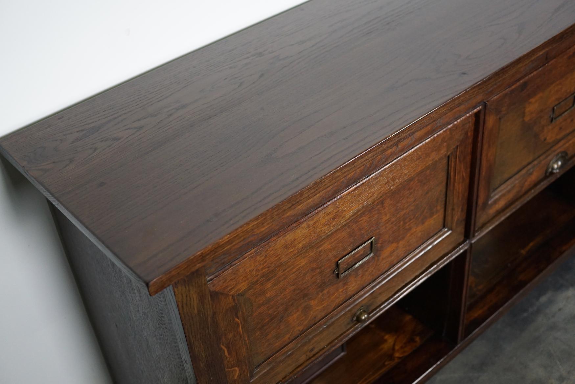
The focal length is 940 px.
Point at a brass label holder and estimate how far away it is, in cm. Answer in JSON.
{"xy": [351, 255], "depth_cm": 127.2}
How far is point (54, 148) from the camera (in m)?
1.258
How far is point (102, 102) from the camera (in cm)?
135.4
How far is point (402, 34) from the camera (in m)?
1.404
